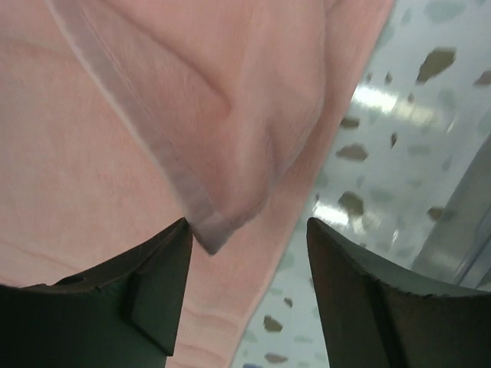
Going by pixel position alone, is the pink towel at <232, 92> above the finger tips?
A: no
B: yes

B

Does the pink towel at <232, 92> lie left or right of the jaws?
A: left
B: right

A

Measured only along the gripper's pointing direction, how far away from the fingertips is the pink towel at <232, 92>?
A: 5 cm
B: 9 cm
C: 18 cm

B

